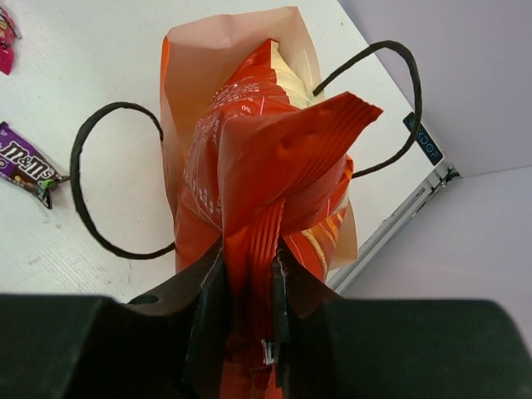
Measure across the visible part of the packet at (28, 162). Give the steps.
Real size: about 4.9 cm
Edge pixels: (11, 182), (38, 151)
Size in pixels = sqrt((38 - 11)^2 + (182 - 151)^2) = 41 px
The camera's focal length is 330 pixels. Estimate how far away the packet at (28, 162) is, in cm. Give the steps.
Depth = focal length * real size / size in pixels = 330 * 4.9 / 41 = 39.4 cm
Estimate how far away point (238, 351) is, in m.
0.124
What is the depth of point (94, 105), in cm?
45.5
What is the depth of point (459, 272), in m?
0.439
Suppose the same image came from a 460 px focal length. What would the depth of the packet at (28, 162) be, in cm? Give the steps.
Depth = focal length * real size / size in pixels = 460 * 4.9 / 41 = 55.0 cm
